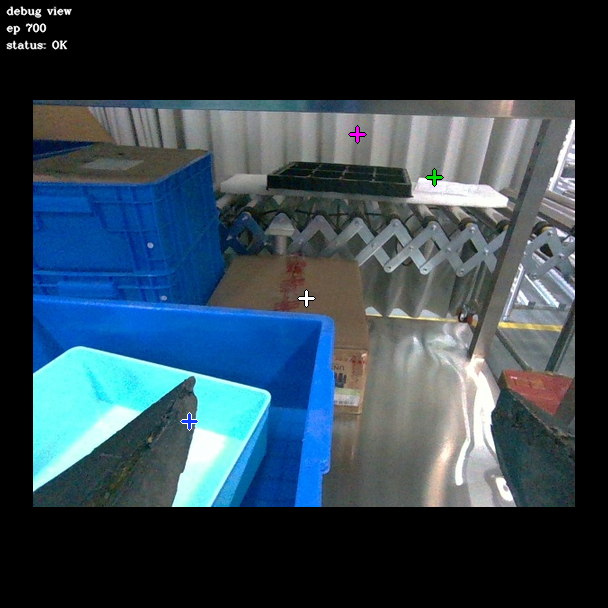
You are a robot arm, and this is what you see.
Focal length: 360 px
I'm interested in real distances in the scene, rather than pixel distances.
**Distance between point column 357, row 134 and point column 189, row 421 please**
Just about 1.68 m.

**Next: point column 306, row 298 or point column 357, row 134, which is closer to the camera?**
Point column 306, row 298.

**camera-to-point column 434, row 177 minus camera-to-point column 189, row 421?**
Depth difference is 1.46 m.

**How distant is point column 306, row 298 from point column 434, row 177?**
About 1.02 m apart.

